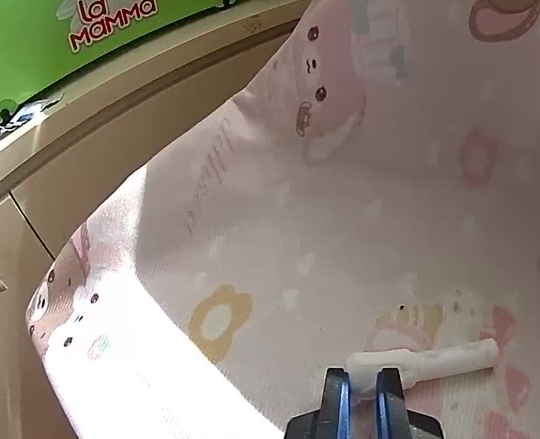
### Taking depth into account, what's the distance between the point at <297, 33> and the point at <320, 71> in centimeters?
2.2

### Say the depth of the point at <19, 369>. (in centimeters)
39.6

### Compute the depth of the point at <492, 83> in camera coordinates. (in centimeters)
16.0

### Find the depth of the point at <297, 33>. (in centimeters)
18.7

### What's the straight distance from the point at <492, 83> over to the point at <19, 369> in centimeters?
50.8

